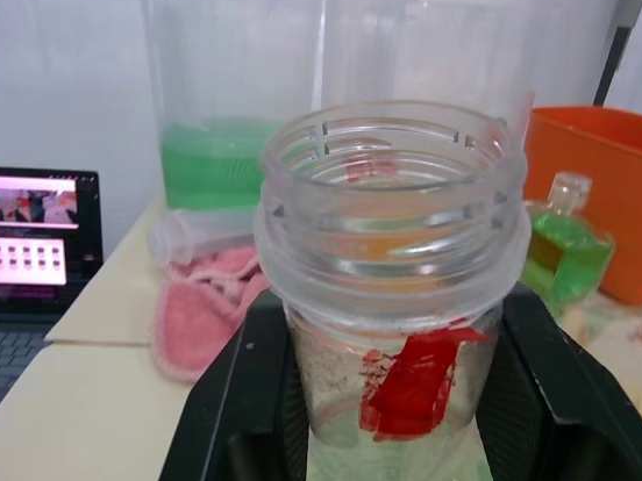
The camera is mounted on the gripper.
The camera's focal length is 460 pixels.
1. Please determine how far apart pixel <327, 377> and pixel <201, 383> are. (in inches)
0.7 in.
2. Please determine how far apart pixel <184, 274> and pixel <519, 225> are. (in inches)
15.3 in.
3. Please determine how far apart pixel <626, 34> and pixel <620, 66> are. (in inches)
2.7 in.
